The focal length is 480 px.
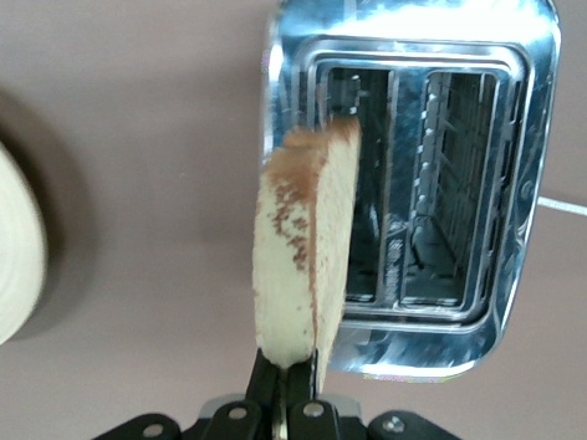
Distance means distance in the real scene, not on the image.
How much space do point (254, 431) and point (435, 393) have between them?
474mm

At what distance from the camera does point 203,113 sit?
44.1cm

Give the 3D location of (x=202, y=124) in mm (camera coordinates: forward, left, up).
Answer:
(445, 84, 88)

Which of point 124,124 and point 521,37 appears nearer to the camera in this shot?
point 521,37

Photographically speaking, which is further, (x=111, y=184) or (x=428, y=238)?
(x=111, y=184)

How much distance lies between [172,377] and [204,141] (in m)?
0.277

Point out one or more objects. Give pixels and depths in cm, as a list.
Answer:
- toast [305,245]: 14.1 cm

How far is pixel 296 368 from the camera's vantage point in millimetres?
145

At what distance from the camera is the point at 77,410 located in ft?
1.927

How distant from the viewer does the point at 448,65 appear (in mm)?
238

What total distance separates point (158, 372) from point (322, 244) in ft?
1.516

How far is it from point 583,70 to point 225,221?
0.353m

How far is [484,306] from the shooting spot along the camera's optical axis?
0.949 ft

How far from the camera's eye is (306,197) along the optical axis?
14.2cm

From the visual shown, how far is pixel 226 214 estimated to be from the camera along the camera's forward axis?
475mm

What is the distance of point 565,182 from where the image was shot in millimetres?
431

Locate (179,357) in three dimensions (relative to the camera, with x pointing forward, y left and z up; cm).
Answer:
(54.5, 12.5, -15.1)

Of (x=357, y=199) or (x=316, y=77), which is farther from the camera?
(x=357, y=199)
